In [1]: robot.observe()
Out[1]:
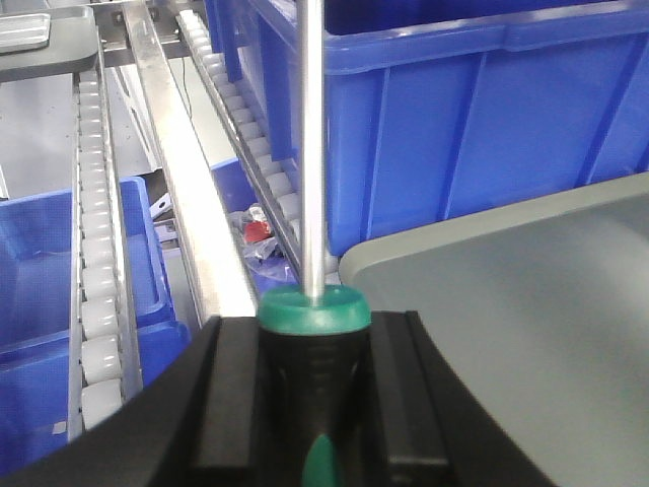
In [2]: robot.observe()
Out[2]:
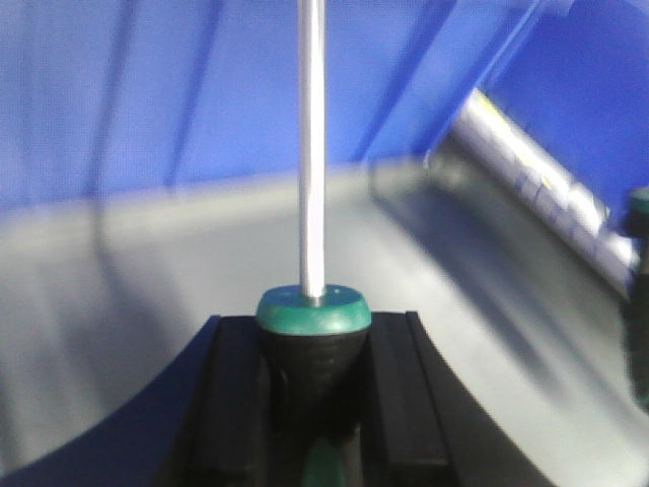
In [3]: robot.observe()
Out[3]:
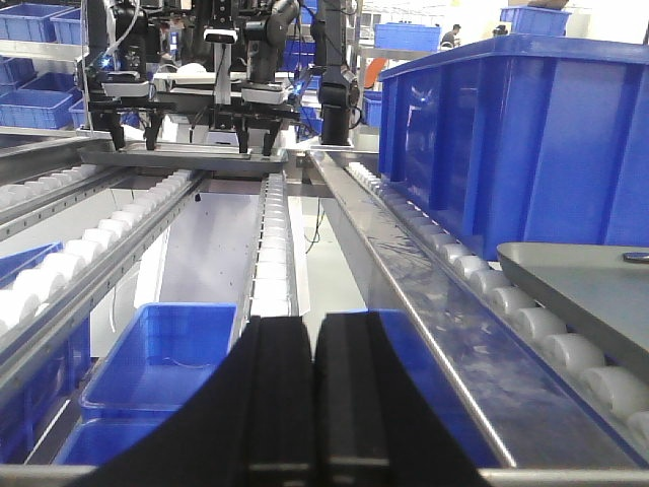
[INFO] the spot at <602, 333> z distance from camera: 25.9 centimeters
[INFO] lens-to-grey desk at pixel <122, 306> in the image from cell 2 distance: 21.9 centimeters
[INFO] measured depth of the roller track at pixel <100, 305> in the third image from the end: 36.4 centimeters
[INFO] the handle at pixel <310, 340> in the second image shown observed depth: 9.0 centimeters
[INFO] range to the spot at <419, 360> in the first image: 9.4 centimeters
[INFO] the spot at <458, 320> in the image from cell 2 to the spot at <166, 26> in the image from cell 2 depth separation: 9.0 centimeters
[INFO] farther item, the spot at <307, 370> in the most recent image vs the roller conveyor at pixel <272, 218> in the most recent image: the roller conveyor at pixel <272, 218> in the most recent image
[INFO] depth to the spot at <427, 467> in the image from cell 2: 6.5 centimeters
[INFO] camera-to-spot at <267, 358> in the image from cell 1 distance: 10.0 centimeters
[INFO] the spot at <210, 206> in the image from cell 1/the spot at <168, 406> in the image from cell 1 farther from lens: the spot at <210, 206> in the image from cell 1
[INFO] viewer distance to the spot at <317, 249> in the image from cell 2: 10.1 centimeters
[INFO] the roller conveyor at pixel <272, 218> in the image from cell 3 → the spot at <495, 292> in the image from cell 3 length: 24.9 centimeters
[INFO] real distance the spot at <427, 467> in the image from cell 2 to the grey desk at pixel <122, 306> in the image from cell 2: 18.3 centimeters
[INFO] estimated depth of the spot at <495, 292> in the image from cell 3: 35.7 centimeters
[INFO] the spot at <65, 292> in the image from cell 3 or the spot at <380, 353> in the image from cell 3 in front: the spot at <380, 353> in the image from cell 3
